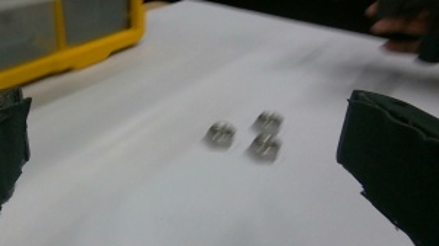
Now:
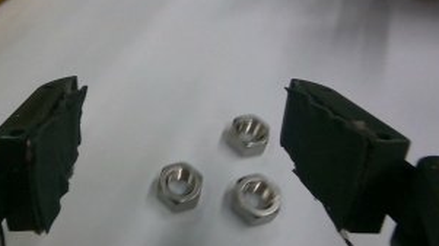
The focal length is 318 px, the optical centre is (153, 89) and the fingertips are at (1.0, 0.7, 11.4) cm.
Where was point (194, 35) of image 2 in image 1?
[247, 79]
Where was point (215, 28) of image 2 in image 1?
[262, 77]
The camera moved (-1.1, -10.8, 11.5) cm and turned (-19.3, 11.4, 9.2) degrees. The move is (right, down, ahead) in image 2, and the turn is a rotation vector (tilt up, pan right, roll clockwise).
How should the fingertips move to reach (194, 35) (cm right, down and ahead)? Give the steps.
Same point in image 1: (247, 79)
Lens distortion: small
Corrected for the turn = (247, 79) rotated by (19.3, -11.4, -9.2) degrees = (174, -42)
Parallax in y = -42 - 35 = -77 px
Pixels from centre = -42 - 89 = -131 px
Depth = (focal length * move down - pixels from centre * move ahead) / parallax = (318 * (-10.8) - (-131) * 11.5) / (-77) = (-3434.4 - (-1506.5)) / (-77) = -1927.9 / (-77) = 25.0 cm
Right of the camera = (x - centre x) * depth / focal length = (194 - 153) * 25.0 / 318 = 3.2 cm
Down from the camera = (y - centre y) * depth / focal length = (35 - 89) * 25.0 / 318 = -4.2 cm
From the fingertips = (right, down, depth) - fingertips = (3.2, -4.2, 25.0) - (1.0, 0.7, 11.4) = (2.2, -4.9, 13.6) cm
If I closed now, would that point be between the fingertips? no
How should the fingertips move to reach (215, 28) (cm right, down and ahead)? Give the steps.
Same point in image 1: (262, 77)
Lens distortion: small
Corrected for the turn = (262, 77) rotated by (19.3, -11.4, -9.2) degrees = (188, -46)
Parallax in y = -46 - 28 = -74 px
Pixels from centre = -46 - 89 = -135 px
Depth = (focal length * move down - pixels from centre * move ahead) / parallax = (318 * (-10.8) - (-135) * 11.5) / (-74) = (-3434.4 - (-1552.5)) / (-74) = -1881.9 / (-74) = 25.4 cm
Right of the camera = (x - centre x) * depth / focal length = (215 - 153) * 25.4 / 318 = 5.0 cm
Down from the camera = (y - centre y) * depth / focal length = (28 - 89) * 25.4 / 318 = -4.9 cm
From the fingertips = (right, down, depth) - fingertips = (5.0, -4.9, 25.4) - (1.0, 0.7, 11.4) = (4.0, -5.6, 14.0) cm
If I closed now, would that point be between the fingertips? no
